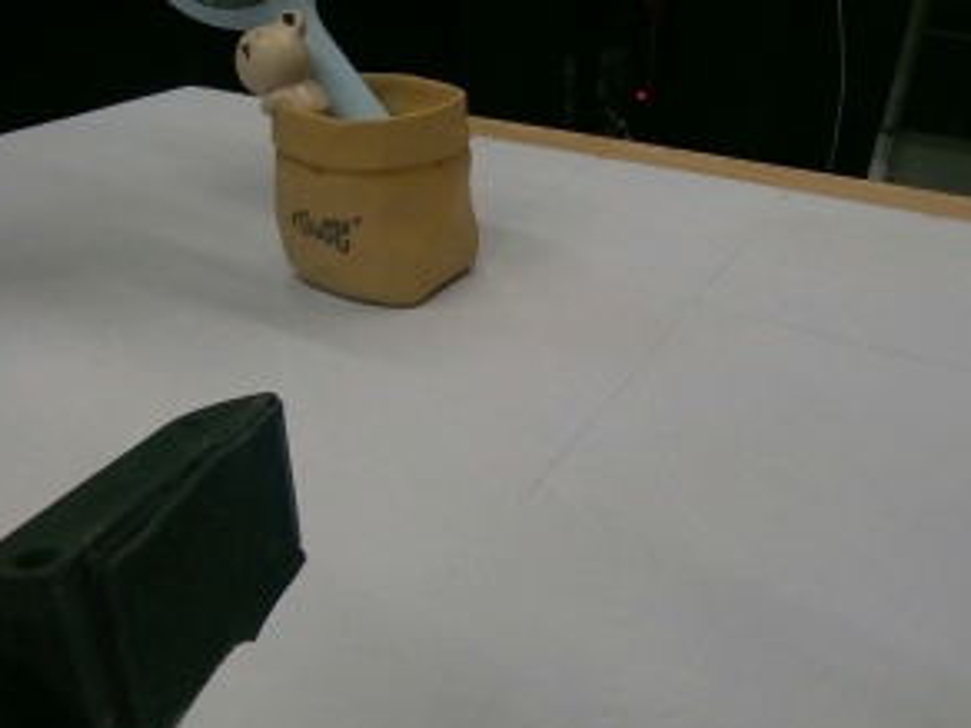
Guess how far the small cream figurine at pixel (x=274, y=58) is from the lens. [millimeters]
261
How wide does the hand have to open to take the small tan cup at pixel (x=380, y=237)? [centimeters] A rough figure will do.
8
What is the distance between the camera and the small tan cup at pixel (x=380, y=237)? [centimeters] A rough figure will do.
28
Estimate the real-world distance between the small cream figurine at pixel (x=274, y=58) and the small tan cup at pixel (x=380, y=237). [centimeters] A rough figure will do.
7
